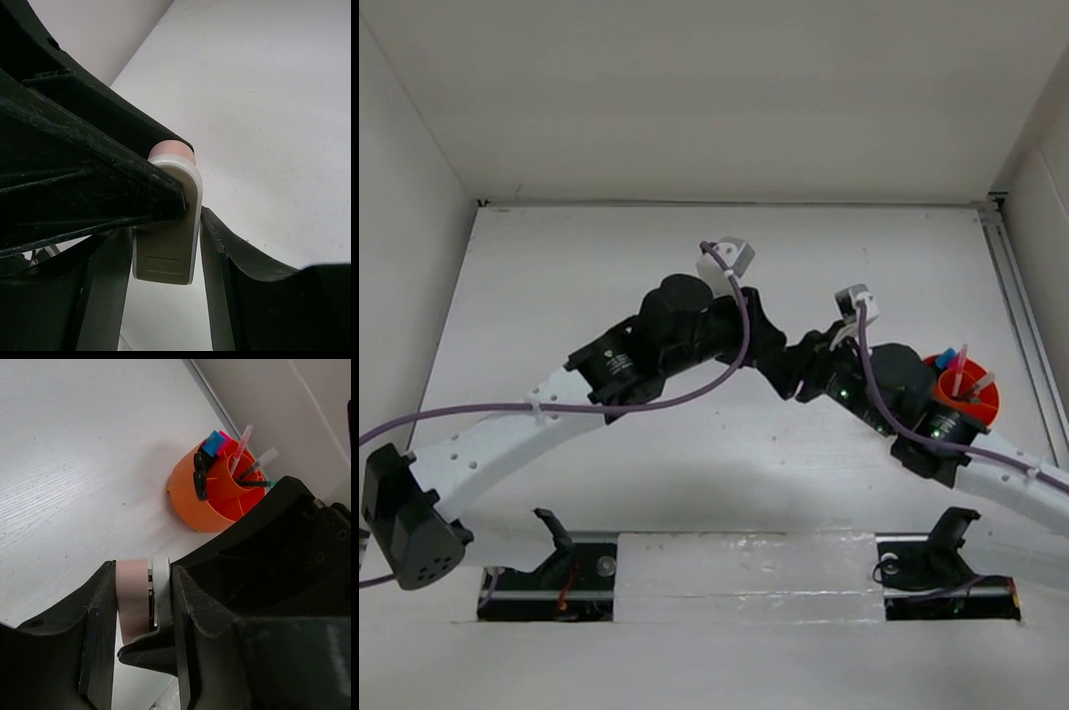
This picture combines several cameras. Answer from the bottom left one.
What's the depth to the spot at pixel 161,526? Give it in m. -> 0.476 m, roughly.
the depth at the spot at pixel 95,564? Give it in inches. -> That's 15.7 in.
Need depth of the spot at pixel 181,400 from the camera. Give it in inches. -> Around 22.7 in.
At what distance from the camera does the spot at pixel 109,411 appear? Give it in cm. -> Roughly 47.6 cm from the viewpoint.
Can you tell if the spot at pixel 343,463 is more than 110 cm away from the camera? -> No.
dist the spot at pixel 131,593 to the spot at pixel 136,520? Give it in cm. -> About 35.8 cm apart.
